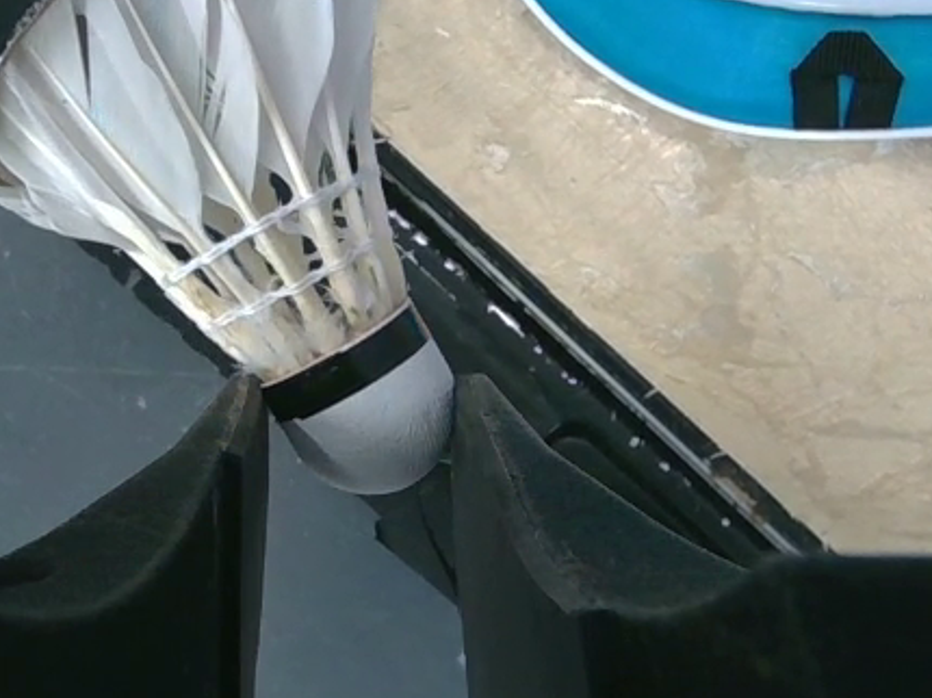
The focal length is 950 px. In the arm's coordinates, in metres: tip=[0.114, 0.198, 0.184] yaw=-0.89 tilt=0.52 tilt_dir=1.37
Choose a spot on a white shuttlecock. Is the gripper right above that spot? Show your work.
White shuttlecock: at (174, 133)
Spot straight below the gripper: (362, 386)
Offset right in the picture ≈ -0.018 m
Offset up in the picture ≈ 0.045 m
Picture right, in the arm's axes = (cos(yaw), sin(yaw)) = (cos(-0.89), sin(-0.89)) = (0.629, -0.777)
Picture up, in the arm's axes = (-sin(yaw), cos(yaw)) = (0.777, 0.629)
Move = offset right · picture right + offset up · picture up = -0.018 · (0.629, -0.777) + 0.045 · (0.777, 0.629) = (0.024, 0.042) m
New position = tip + move = (0.114, 0.198) + (0.024, 0.042) = (0.138, 0.240) m
Length of the move = √(0.024² + 0.042²) = 0.048 m
Lined up (within 0.02 m)? 0.048 ≥ 0.02, so no
